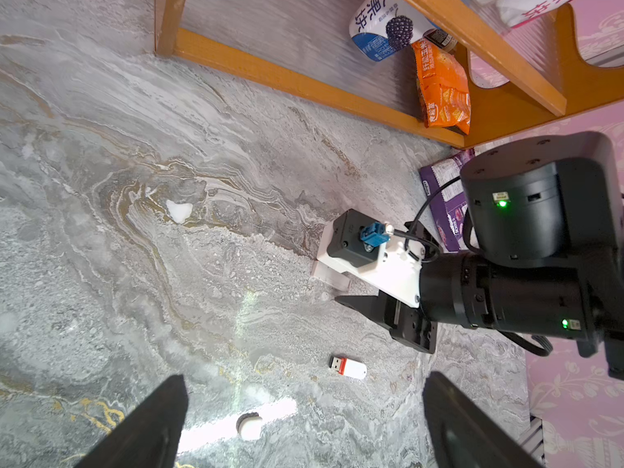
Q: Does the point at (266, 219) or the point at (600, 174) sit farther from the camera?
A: the point at (266, 219)
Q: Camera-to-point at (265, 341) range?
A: around 27.6 cm
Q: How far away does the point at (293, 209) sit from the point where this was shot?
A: around 30.6 cm
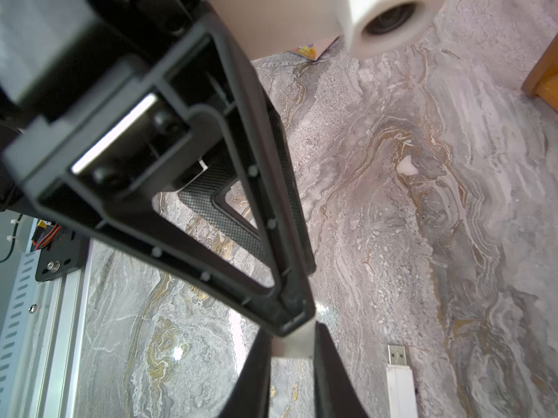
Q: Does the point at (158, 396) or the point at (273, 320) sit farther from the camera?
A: the point at (158, 396)
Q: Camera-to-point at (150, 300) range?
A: around 26.5 cm
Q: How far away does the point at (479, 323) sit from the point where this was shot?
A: around 16.7 cm
